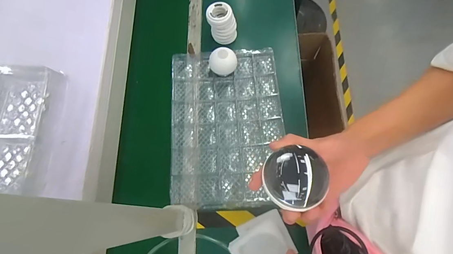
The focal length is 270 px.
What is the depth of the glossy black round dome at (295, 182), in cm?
32.5
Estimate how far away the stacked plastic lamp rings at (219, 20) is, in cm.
81.3
